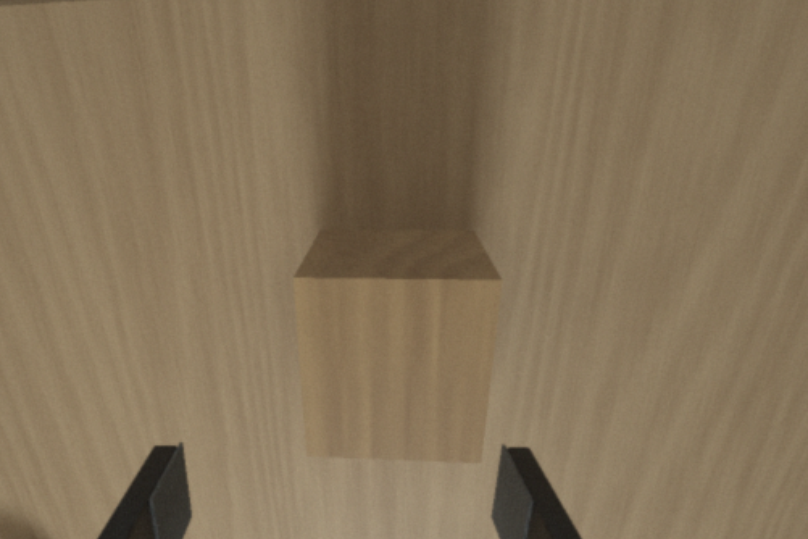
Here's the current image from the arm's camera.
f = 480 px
The lateral offset of the spot at x=653, y=120 from the gripper fingertips is 0.09 metres to the right.
The lateral offset of the spot at x=10, y=107 from the gripper fingertips is 0.11 metres to the left.
